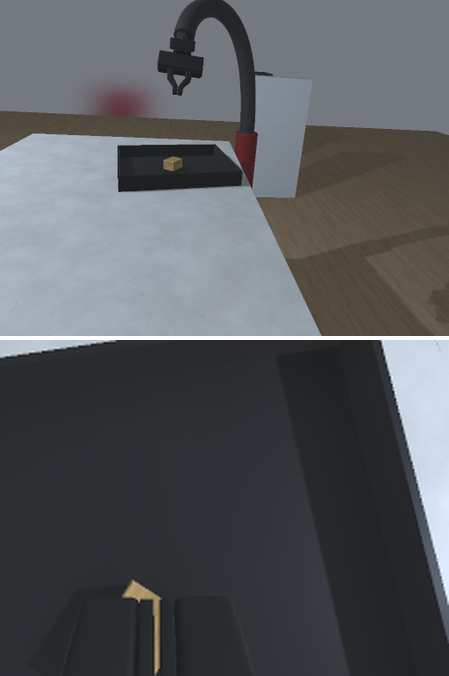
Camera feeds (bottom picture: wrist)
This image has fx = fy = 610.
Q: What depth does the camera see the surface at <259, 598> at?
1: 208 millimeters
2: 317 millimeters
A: 2
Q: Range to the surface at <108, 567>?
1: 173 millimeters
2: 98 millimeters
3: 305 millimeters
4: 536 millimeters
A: 3
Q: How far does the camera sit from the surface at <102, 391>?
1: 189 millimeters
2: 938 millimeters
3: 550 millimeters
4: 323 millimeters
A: 4
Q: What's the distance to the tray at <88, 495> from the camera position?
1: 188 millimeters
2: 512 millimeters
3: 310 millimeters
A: 3
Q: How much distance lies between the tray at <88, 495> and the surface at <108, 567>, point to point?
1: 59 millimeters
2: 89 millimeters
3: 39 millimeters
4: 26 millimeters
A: 3
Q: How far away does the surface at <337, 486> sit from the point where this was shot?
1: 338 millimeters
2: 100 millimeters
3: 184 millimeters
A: 1
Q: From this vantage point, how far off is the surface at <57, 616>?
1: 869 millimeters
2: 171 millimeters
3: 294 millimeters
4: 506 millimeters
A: 3
